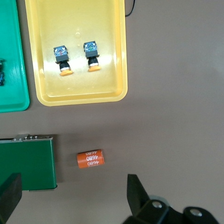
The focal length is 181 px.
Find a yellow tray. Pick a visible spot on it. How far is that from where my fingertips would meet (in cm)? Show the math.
Where the fingertips would meet: at (76, 178), depth ≈ 16.4 cm
Yellow tray: at (82, 97), depth ≈ 54.4 cm
Ahead = object depth - fingertip depth = 54.4 - 16.4 = 38.0 cm
Right of the fingertips ≈ -0.5 cm
Down from the fingertips ≈ -10.5 cm
Distance = sqrt(ahead^2 + right^2 + down^2) = sqrt(38.0^2 + (-0.5)^2 + (-10.5)^2) = 39.4 cm
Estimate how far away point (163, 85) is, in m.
0.552
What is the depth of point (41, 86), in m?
0.533
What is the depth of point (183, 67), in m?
0.544
